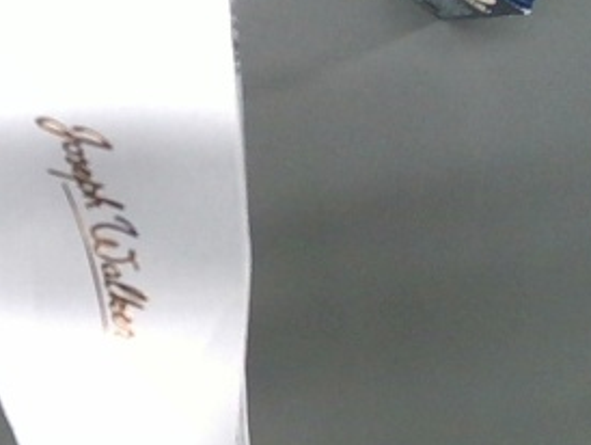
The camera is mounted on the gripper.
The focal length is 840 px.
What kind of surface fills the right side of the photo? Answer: A plain grey surface
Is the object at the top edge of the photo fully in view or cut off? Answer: Cut off by the edge
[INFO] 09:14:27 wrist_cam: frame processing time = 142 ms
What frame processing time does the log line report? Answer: The log line reports a frame processing time of 142 ms.
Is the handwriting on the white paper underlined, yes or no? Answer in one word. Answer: Yes
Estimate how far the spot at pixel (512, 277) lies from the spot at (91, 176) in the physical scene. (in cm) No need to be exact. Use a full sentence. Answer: The spot at pixel (512, 277) lies at a distance from the spot at (91, 176) of about 45 centimetres.
